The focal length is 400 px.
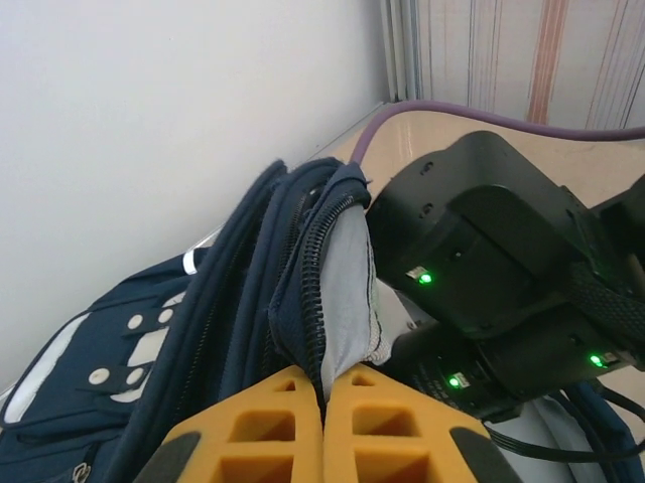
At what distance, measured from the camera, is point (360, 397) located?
74 mm

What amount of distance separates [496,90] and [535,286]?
64.4cm

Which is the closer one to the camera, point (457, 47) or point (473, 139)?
point (473, 139)

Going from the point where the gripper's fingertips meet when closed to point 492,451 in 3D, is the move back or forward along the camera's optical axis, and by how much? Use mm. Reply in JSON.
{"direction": "back", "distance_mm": 36}

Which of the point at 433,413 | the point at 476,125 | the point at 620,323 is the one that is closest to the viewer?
the point at 433,413

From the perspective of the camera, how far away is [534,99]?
629 mm

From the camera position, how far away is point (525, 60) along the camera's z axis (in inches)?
23.79

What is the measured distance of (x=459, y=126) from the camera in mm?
632

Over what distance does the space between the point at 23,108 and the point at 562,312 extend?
0.495 metres

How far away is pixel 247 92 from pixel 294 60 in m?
0.107

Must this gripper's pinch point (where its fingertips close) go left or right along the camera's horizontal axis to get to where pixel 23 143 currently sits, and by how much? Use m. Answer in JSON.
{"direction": "left", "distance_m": 0.312}

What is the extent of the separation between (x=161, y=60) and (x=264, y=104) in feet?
0.583

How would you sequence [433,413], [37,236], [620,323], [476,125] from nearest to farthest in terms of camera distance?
[433,413] → [620,323] → [37,236] → [476,125]

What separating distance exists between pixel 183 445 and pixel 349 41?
30.26 inches

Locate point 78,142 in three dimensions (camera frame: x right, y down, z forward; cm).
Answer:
(-27.5, -11.3, 44.7)

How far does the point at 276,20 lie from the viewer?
0.585m

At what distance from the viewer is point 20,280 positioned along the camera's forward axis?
45.5 centimetres

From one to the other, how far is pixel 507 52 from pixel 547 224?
0.622 meters

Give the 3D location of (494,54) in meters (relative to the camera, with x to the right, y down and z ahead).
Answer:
(0.282, -0.301, 0.631)

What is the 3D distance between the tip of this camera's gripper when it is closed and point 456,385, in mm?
89

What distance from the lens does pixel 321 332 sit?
0.085 m

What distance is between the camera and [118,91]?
459mm

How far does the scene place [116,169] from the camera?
0.491 meters

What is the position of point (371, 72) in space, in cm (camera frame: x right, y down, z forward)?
(10.6, -34.0, 79.4)

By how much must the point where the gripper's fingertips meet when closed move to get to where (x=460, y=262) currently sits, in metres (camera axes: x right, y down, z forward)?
(0.043, -0.028, 0.032)

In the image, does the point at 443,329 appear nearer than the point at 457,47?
Yes

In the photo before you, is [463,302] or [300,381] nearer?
[300,381]
